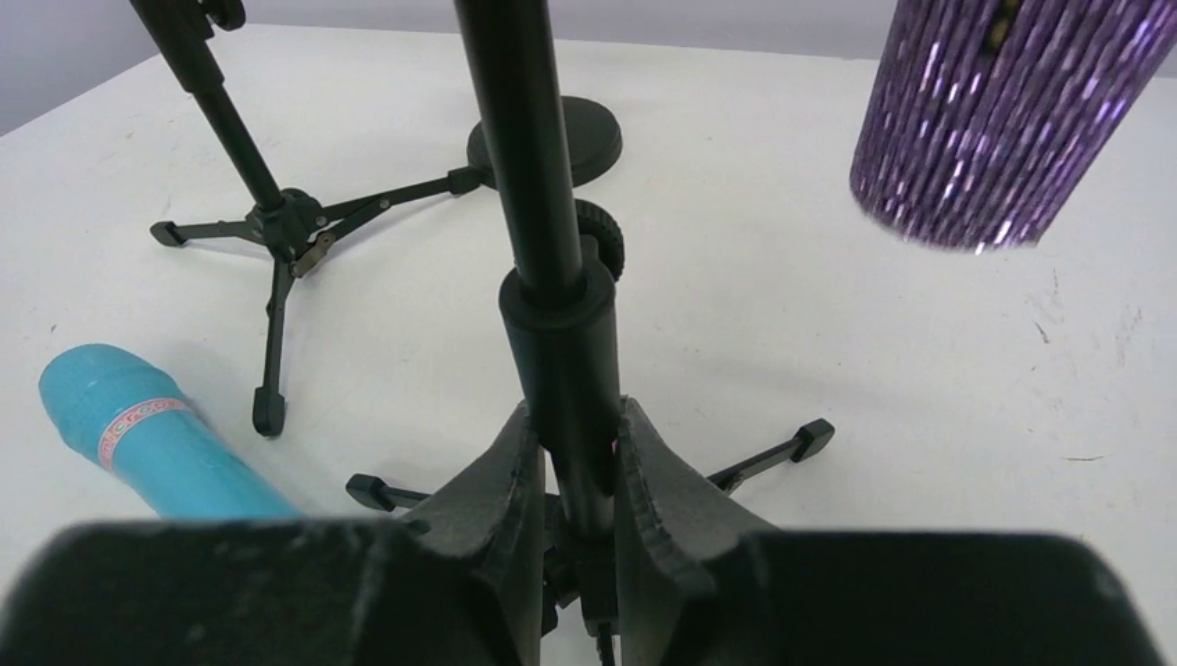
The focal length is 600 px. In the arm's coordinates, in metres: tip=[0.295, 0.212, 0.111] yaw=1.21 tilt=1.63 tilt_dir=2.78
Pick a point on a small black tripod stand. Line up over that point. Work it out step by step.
Small black tripod stand: at (292, 225)
Going straight down, the gripper lands at: (613, 564)
Error right in the image ≈ -0.169 m
Error up in the image ≈ 0.179 m
Image right, in the arm's axes = (cos(yaw), sin(yaw)) = (cos(1.21), sin(1.21)) = (0.353, 0.936)
Image up, in the arm's axes = (-sin(yaw), cos(yaw)) = (-0.936, 0.353)
Move = error right × image right + error up × image up = -0.169 × (0.353, 0.936) + 0.179 × (-0.936, 0.353) = (-0.227, -0.095) m
New position = tip + move = (0.295, 0.212) + (-0.227, -0.095) = (0.068, 0.117) m
Length of the move = √((-0.227)² + (-0.095)²) = 0.246 m
Lined up to begin with (within 0.02 m)? 0.246 ≥ 0.02, so no
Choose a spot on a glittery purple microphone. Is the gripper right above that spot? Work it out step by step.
Glittery purple microphone: at (1011, 79)
Going straight down, the gripper lands at: (613, 564)
Error right in the image ≈ 0.080 m
Error up in the image ≈ 0.006 m
Image right, in the arm's axes = (cos(yaw), sin(yaw)) = (cos(1.21), sin(1.21)) = (0.353, 0.936)
Image up, in the arm's axes = (-sin(yaw), cos(yaw)) = (-0.936, 0.353)
Move = error right × image right + error up × image up = 0.080 × (0.353, 0.936) + 0.006 × (-0.936, 0.353) = (0.023, 0.077) m
New position = tip + move = (0.295, 0.212) + (0.023, 0.077) = (0.318, 0.289) m
Length of the move = √(0.023² + 0.077²) = 0.080 m
Lined up (within 0.02 m)? 0.080 ≥ 0.02, so no
